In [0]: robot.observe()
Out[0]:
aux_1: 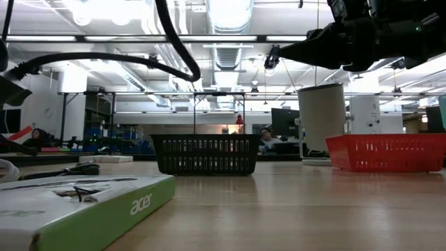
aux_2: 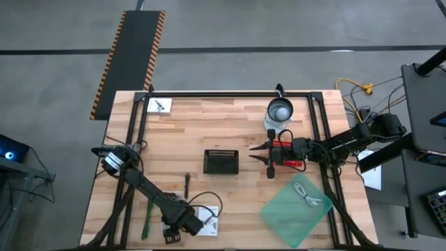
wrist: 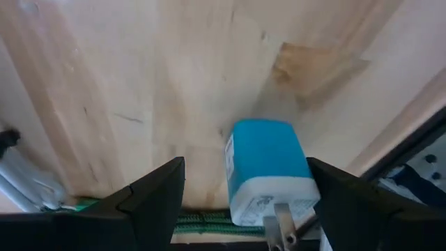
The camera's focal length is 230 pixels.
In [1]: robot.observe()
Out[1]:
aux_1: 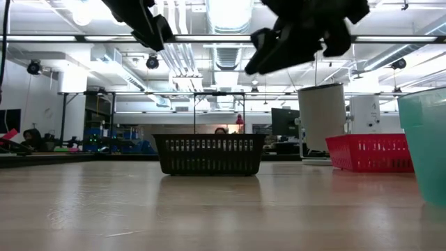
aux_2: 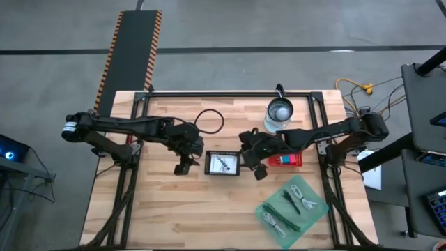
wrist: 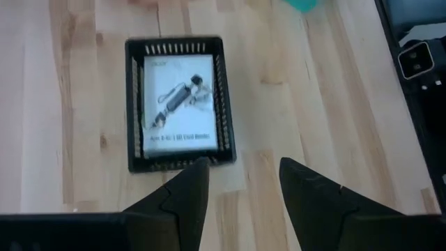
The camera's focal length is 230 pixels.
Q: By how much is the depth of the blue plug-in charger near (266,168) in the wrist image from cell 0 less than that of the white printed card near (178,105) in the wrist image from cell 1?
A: 176 millimeters
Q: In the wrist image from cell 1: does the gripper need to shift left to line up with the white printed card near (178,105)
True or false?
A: true
